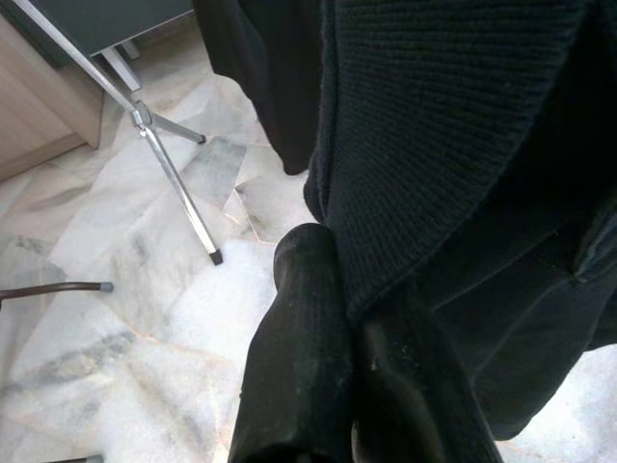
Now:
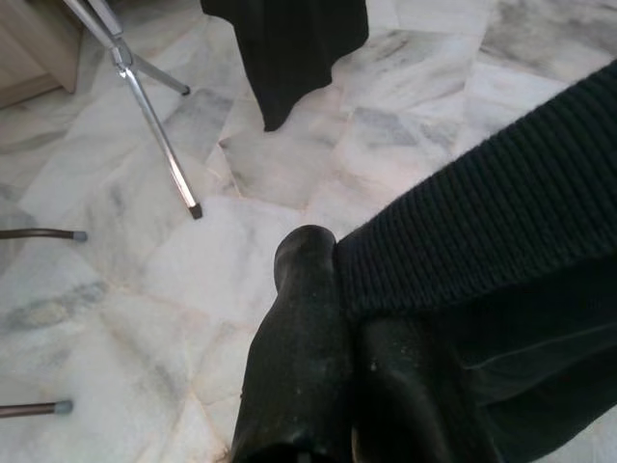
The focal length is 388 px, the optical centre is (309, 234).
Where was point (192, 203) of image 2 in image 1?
[212, 249]
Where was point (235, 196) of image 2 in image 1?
[254, 240]
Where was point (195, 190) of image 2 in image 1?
[214, 236]
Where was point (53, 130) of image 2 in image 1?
[79, 185]
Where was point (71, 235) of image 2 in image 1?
[98, 287]
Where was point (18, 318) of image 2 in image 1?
[50, 372]
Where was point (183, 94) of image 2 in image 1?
[199, 142]
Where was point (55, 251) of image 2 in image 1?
[83, 303]
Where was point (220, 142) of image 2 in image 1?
[236, 187]
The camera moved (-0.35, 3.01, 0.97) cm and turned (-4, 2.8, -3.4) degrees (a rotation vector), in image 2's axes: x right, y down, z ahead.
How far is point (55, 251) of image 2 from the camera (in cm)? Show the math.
In image 1: (83, 303)
Lens distortion: small
With the camera's turn undone = (83, 303) rotated by (4, -2.8, 3.4) degrees = (56, 263)
Parallax in y = 263 - 251 = 12 px
Pixels from centre = 263 - 234 = 29 px
Depth = (focal length * move down - pixels from centre * move ahead) / parallax = (388 * 3.01 - 29 * 0.97) / 12 = (1167.88 - 28.13) / 12 = 1139.75 / 12 = 95.0 cm
